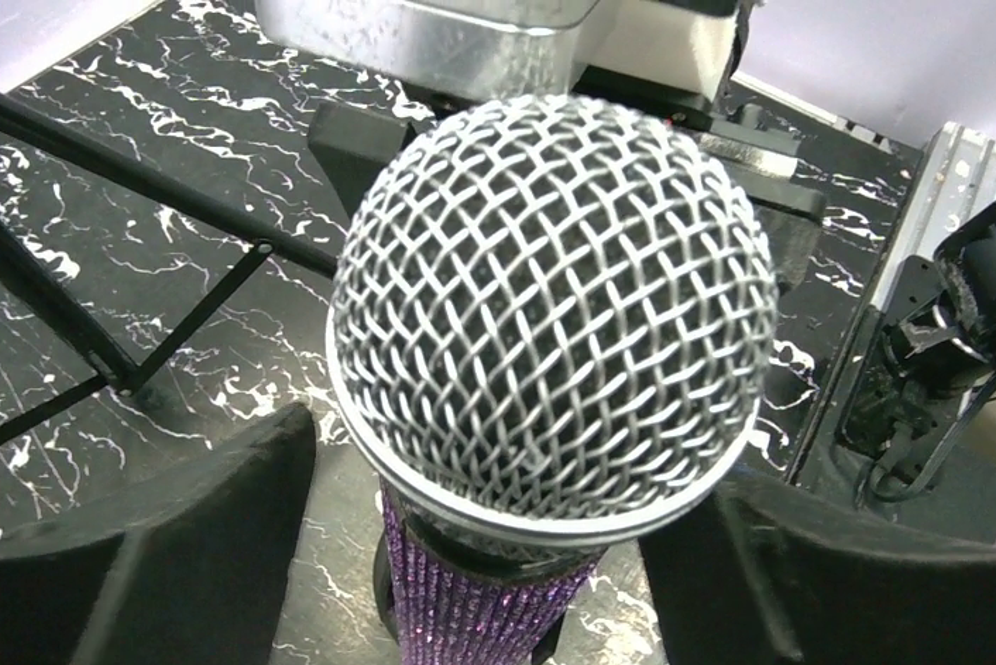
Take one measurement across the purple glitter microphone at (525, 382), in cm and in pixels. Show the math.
Real size ≈ 5.4 cm
Opposite edges: (349, 427), (775, 320)
Size in pixels = √((775 − 349)² + (427 − 320)²) = 439 px
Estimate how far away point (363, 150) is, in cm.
12.2
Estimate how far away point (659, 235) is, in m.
0.068
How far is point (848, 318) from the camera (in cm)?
48.3
